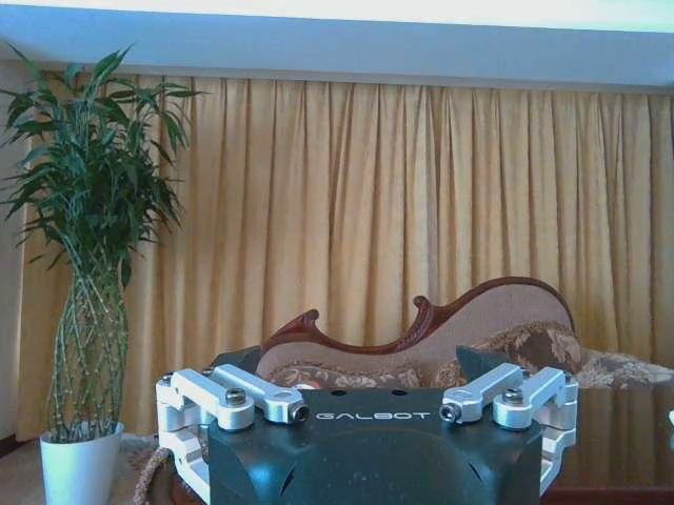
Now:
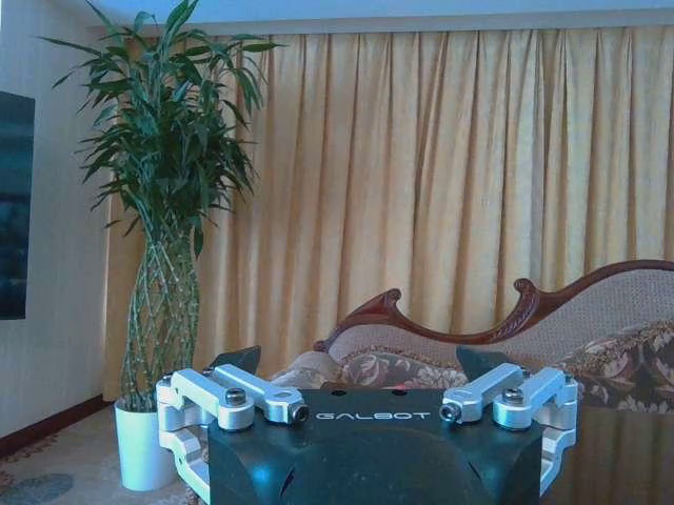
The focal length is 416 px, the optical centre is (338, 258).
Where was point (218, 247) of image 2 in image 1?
[143, 277]
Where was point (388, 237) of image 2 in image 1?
[306, 262]
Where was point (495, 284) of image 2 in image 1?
[400, 301]
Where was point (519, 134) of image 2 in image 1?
[415, 172]
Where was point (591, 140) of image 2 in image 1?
[472, 178]
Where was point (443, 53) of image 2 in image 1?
[350, 101]
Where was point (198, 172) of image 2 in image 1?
[127, 207]
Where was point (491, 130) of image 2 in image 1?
[392, 169]
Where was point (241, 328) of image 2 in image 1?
[168, 353]
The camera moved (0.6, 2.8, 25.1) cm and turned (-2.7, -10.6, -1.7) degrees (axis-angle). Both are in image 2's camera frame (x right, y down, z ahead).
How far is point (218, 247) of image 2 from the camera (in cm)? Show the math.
Match in image 1: (143, 277)
Lens distortion: small
With the camera's turn undone = (143, 277) rotated by (2.7, 10.6, 1.7) degrees = (230, 252)
Disparity in x = 230 - 218 = 12 px
Pixels from centre = 230 - 338 = -108 px
Depth = (focal length * move right - pixels from centre * move ahead) / disparity = (416 * 0.6 - (-108) * 25.1) / 12 = (249.6 - (-2710.8)) / 12 = 2960.4 / 12 = 246.7 cm
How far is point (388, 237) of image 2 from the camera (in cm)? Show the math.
Match in image 1: (306, 262)
Lens distortion: small
With the camera's turn undone = (306, 262) rotated by (2.7, 10.6, 1.7) degrees = (383, 243)
Disparity in y = 243 - 237 = 6 px, too small to triangulate
Depth ≈ 240.3 cm
